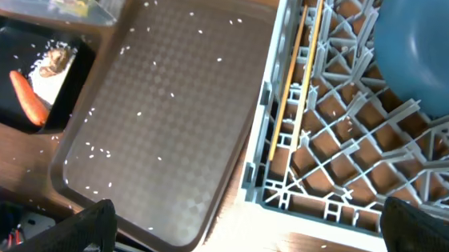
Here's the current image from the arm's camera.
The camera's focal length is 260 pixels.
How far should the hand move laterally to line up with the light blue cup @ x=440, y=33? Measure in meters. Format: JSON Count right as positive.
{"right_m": 0.195}
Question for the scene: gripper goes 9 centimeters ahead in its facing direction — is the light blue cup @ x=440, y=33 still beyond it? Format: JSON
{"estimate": true}
